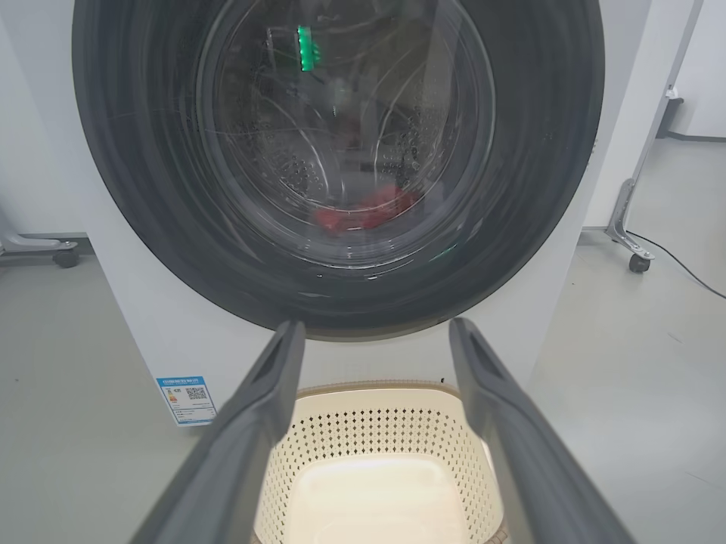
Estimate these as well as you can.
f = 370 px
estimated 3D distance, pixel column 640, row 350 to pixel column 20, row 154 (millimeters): 1393
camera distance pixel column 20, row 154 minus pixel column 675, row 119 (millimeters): -1730
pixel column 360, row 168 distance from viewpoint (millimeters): 434
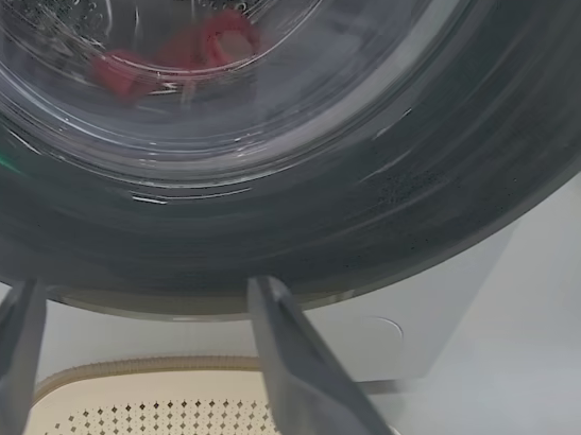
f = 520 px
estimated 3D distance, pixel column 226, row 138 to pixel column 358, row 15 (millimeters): 105
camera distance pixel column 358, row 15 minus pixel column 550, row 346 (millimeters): -373
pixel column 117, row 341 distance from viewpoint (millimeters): 418
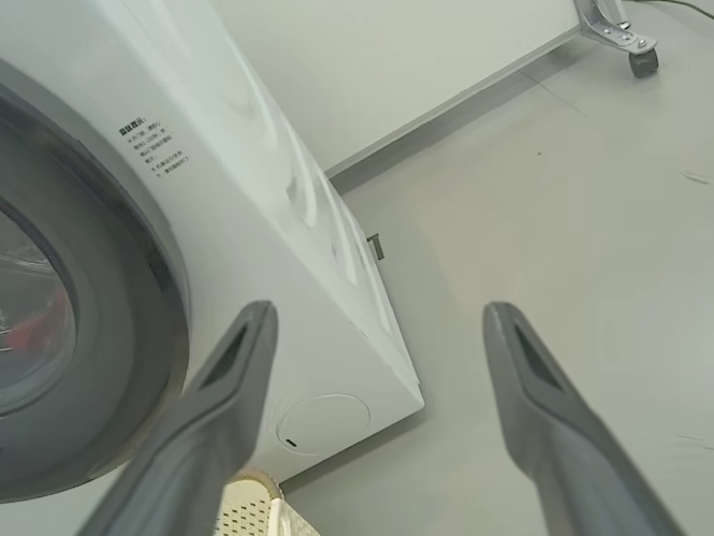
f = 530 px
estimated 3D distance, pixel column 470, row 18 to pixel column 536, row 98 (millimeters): 195
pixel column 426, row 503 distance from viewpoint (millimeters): 551
